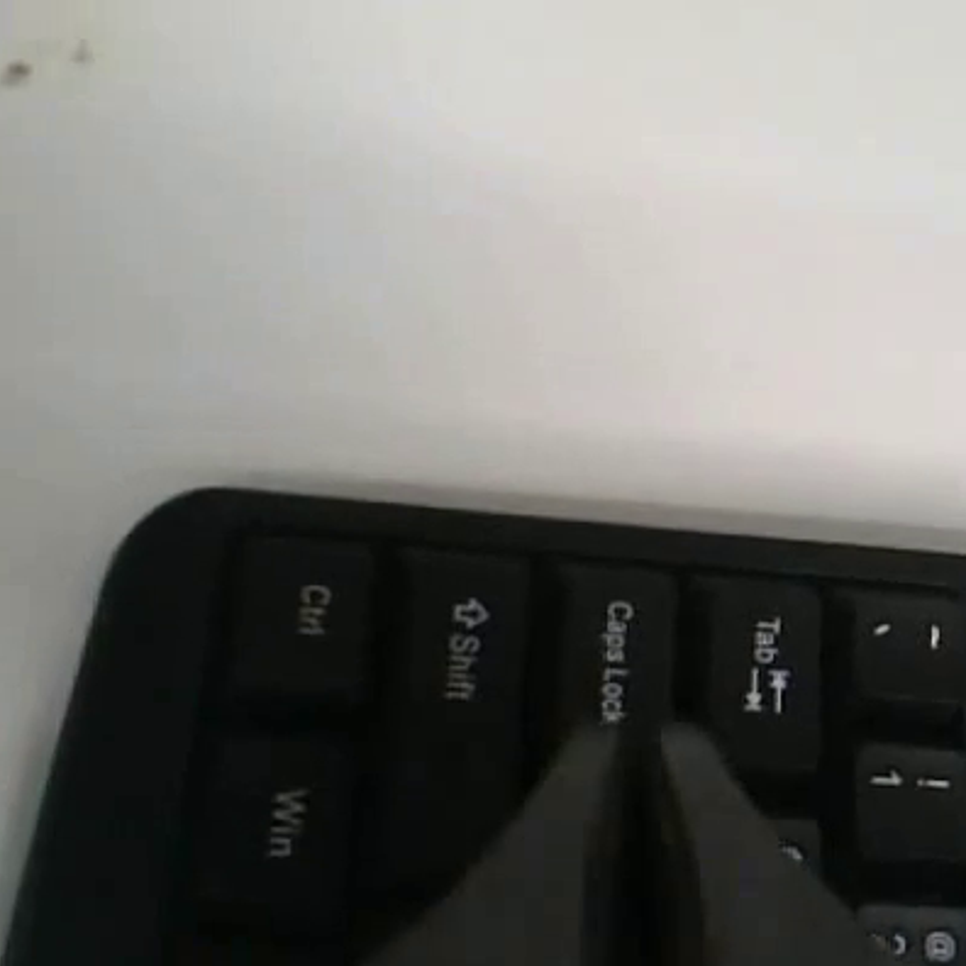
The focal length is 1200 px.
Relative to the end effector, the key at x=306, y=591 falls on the left.
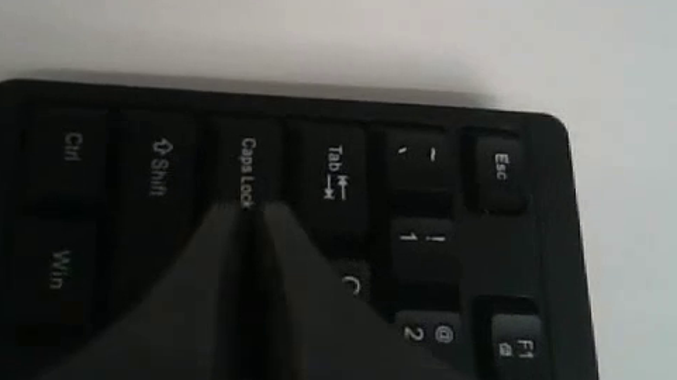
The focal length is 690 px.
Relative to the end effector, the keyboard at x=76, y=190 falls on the left.
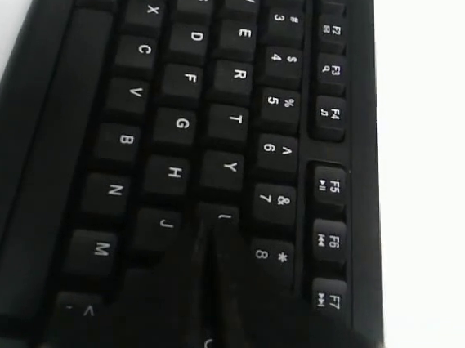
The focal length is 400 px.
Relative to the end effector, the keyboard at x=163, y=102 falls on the left.
